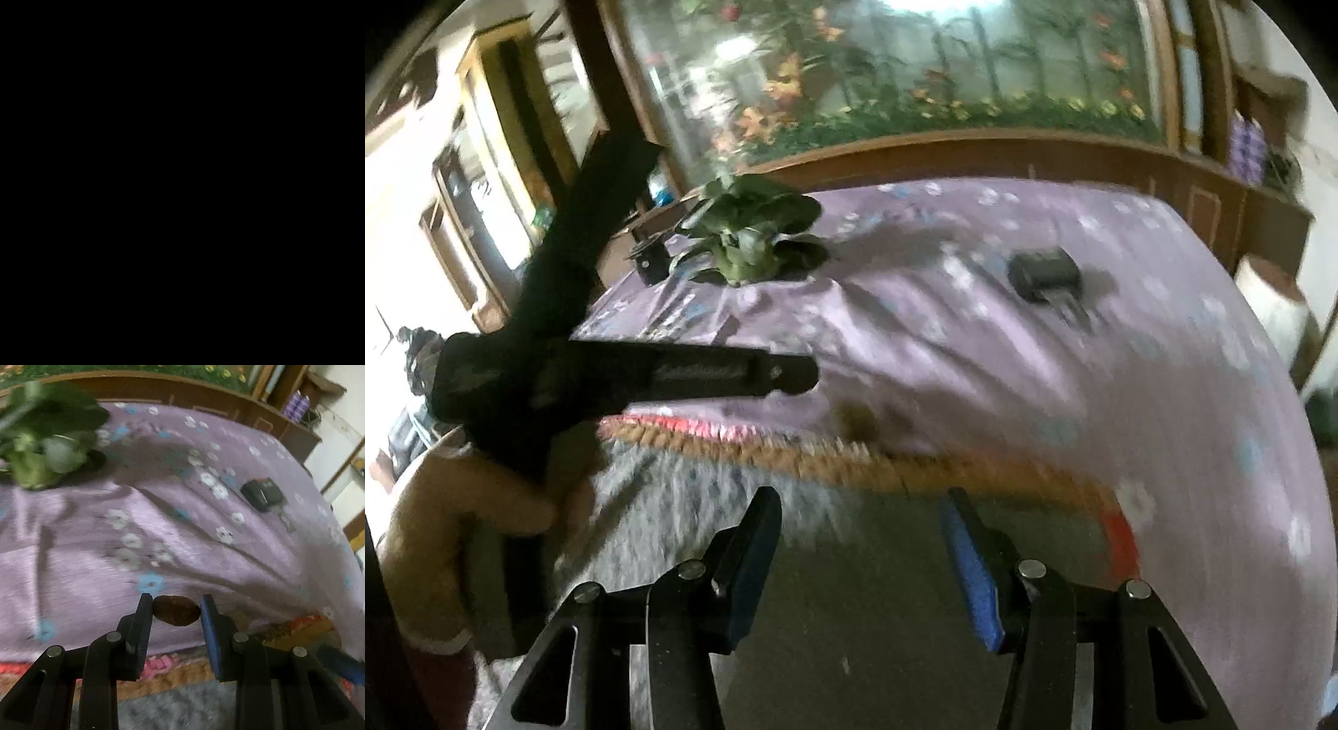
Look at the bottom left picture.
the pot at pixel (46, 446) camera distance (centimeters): 13
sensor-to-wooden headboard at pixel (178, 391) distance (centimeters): 83
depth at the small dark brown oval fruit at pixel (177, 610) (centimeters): 12
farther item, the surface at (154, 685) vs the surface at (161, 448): surface at (161, 448)
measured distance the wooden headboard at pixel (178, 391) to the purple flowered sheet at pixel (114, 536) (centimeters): 107
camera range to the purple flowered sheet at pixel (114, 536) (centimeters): 17
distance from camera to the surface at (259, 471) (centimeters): 31
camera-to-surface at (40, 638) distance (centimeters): 11
